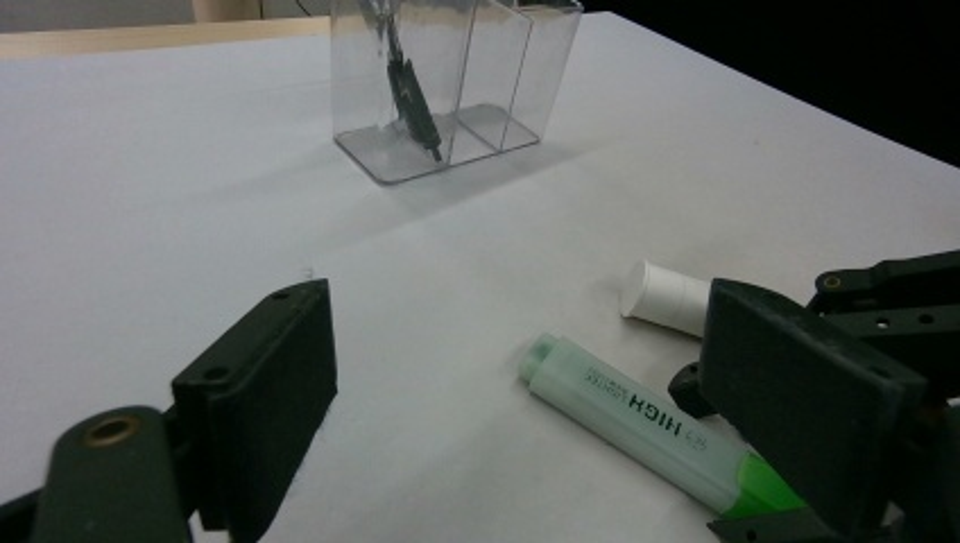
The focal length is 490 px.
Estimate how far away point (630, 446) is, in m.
0.167
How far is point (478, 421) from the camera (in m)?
0.171
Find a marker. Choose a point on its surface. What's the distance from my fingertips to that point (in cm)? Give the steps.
Where the fingertips would meet: at (521, 304), depth ≈ 11.4 cm
Marker: at (698, 458), depth ≈ 16.1 cm
Ahead = object depth − fingertip depth = 16.1 − 11.4 = 4.7 cm
Right of the fingertips ≈ 6.3 cm
Down from the fingertips ≈ 5.4 cm
Distance = √(ahead² + right² + down²) = √(4.7² + 6.3² + 5.4²) = 9.5 cm
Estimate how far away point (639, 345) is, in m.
0.212
